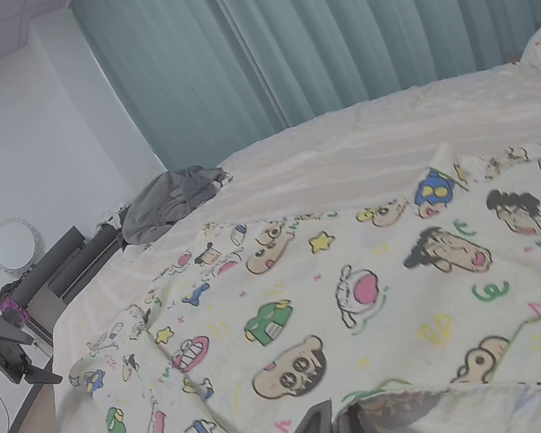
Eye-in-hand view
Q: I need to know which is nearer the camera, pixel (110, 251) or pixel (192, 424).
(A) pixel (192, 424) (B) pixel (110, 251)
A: (A)
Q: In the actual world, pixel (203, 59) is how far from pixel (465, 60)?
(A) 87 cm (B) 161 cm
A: (B)
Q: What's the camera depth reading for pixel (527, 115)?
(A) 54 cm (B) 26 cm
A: (B)
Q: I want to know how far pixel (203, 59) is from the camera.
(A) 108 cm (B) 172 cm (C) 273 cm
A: (B)
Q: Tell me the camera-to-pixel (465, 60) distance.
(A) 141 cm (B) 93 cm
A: (B)
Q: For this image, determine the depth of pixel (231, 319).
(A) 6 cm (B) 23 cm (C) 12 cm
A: (B)
